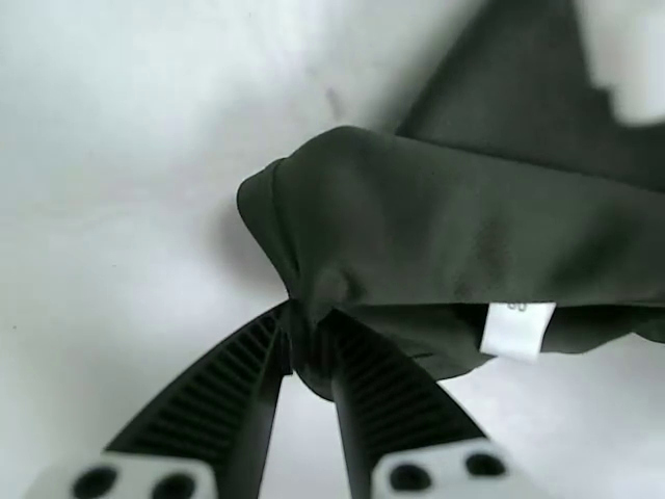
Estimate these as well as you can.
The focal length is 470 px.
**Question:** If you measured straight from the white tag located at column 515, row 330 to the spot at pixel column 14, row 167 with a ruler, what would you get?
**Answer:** approximately 19.5 centimetres

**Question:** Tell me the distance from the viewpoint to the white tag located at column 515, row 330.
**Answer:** approximately 16.4 centimetres

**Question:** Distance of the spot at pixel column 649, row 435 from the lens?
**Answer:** approximately 20.0 centimetres

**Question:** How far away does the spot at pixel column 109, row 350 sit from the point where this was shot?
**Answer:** approximately 20.4 centimetres

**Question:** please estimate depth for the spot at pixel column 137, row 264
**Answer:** approximately 18.9 centimetres

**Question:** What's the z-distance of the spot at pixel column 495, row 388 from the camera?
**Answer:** approximately 19.8 centimetres

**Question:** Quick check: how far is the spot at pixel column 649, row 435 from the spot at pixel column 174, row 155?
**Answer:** approximately 22.7 centimetres

